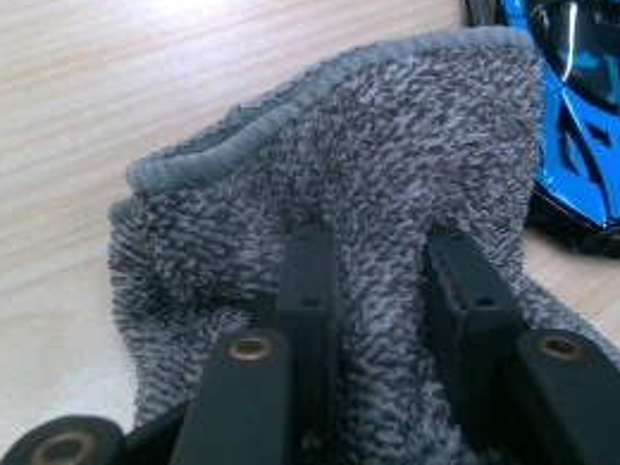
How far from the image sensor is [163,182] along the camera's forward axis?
3.54 inches

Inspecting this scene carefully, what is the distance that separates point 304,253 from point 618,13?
120mm

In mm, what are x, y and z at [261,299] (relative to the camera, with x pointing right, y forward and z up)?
(-8, 91, -12)

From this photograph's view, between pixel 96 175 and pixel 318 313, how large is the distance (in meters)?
0.092

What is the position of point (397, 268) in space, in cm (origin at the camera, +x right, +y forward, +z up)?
(1.5, 9.1, -0.6)

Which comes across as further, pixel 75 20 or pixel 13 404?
pixel 75 20

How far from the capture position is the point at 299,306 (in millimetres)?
73

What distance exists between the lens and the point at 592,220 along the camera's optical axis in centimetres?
12.7

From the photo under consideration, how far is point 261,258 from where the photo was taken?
0.305 ft

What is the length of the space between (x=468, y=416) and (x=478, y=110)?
5.5 centimetres

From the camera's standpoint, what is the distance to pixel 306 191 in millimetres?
93

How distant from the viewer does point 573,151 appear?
0.428ft

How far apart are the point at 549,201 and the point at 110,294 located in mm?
111

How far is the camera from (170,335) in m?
0.095

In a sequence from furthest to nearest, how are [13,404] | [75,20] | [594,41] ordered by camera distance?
[75,20]
[594,41]
[13,404]

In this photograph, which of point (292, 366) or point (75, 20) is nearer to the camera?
point (292, 366)

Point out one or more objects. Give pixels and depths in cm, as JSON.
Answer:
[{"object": "grey terry cloth", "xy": [358, 149], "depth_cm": 9.1}, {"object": "car", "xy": [611, 103], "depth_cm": 13.4}]

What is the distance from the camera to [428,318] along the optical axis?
0.287ft
